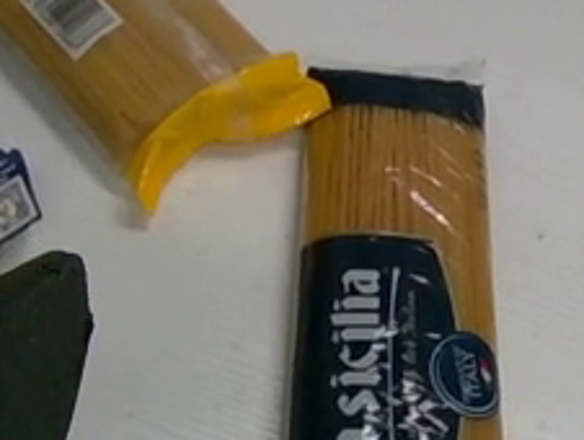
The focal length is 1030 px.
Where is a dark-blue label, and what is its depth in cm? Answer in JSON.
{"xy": [388, 379], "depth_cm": 34.6}
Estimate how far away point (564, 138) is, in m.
0.470
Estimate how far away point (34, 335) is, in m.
0.127
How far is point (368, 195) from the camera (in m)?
0.391
